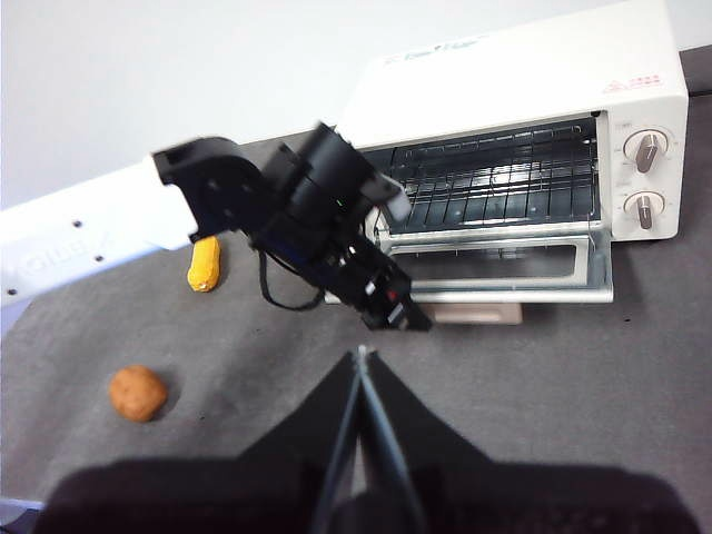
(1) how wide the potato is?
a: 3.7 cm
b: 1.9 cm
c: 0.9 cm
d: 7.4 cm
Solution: d
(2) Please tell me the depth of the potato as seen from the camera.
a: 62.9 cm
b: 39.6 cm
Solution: a
